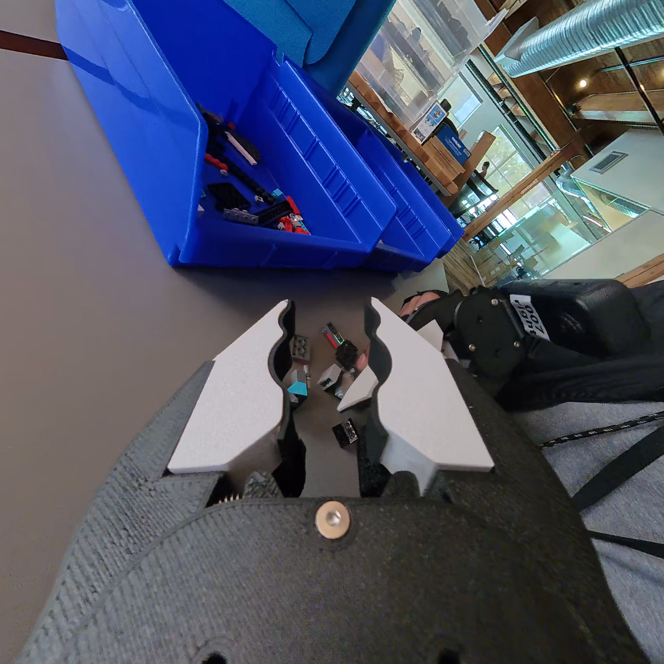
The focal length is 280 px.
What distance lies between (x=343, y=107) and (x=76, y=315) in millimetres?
515

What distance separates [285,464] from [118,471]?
122 millimetres

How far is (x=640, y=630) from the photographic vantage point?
197 millimetres

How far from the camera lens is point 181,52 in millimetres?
302

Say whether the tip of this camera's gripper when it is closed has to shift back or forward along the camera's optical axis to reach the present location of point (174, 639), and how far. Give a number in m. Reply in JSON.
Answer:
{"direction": "back", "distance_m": 0.114}

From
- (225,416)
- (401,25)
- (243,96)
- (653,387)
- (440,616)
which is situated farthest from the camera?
(401,25)

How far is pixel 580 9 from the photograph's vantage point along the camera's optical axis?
8.992 feet

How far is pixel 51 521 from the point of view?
0.10m

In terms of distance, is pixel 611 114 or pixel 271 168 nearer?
pixel 271 168

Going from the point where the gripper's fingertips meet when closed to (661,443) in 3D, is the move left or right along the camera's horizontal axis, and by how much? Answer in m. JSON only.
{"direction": "right", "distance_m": 0.295}

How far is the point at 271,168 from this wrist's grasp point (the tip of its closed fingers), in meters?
0.31

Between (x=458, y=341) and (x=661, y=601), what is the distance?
226 millimetres

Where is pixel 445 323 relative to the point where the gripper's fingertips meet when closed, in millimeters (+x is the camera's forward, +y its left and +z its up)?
(70, -90, -9)

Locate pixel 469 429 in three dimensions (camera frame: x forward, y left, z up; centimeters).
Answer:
(7.1, -3.5, -2.5)

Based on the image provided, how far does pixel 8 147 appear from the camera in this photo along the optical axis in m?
0.17

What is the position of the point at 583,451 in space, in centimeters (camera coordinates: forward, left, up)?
(29.3, -26.5, -12.5)

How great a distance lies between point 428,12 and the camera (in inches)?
46.33

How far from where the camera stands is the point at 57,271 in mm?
150

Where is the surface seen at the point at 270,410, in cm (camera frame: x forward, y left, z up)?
(7.6, 1.7, -2.1)

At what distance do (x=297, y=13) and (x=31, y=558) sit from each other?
1.918ft

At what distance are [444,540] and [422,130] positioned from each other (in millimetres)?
1689

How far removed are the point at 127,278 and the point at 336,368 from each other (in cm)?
15.6

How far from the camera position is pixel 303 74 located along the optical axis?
40.0 cm

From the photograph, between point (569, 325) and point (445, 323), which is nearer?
point (569, 325)

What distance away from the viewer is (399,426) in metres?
0.07

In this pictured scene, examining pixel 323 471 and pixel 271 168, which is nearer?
pixel 323 471

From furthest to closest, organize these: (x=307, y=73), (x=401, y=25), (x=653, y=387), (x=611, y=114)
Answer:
(x=611, y=114) → (x=401, y=25) → (x=307, y=73) → (x=653, y=387)
